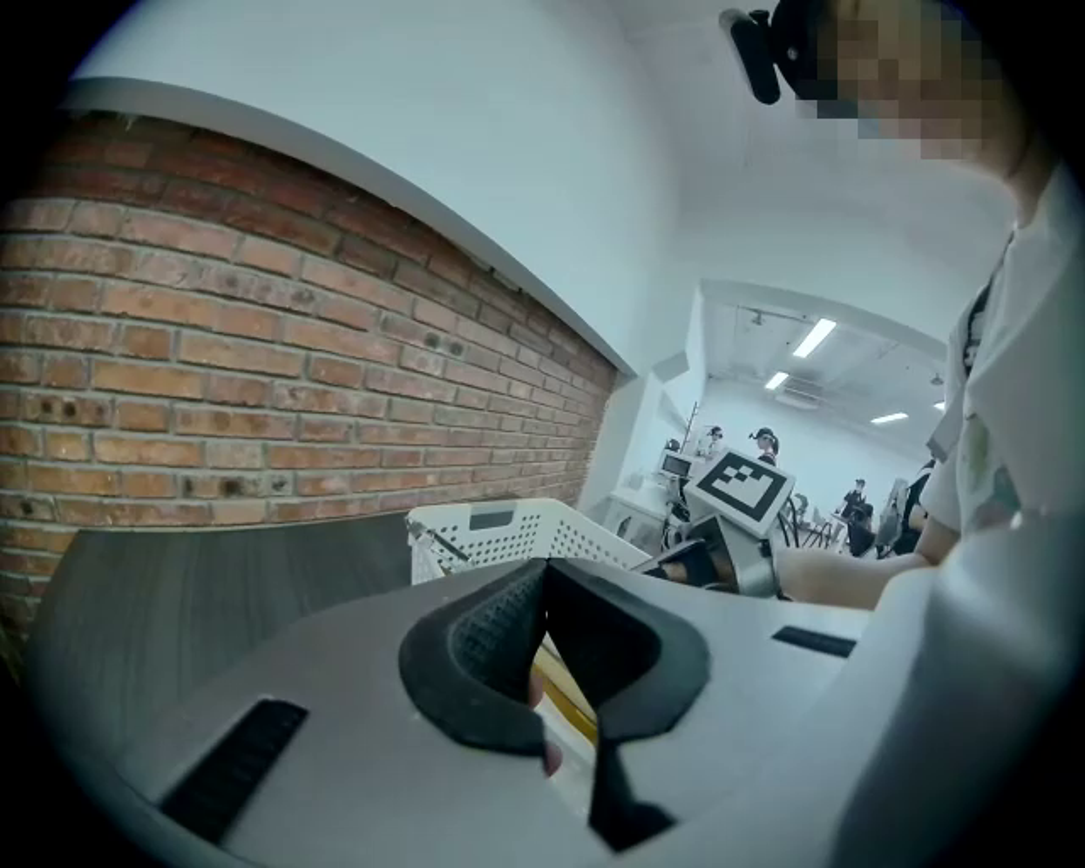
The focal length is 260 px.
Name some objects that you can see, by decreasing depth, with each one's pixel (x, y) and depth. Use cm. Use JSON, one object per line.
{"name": "white plastic basket", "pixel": [455, 538], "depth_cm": 31.6}
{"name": "black and white marker board", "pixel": [748, 492], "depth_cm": 14.8}

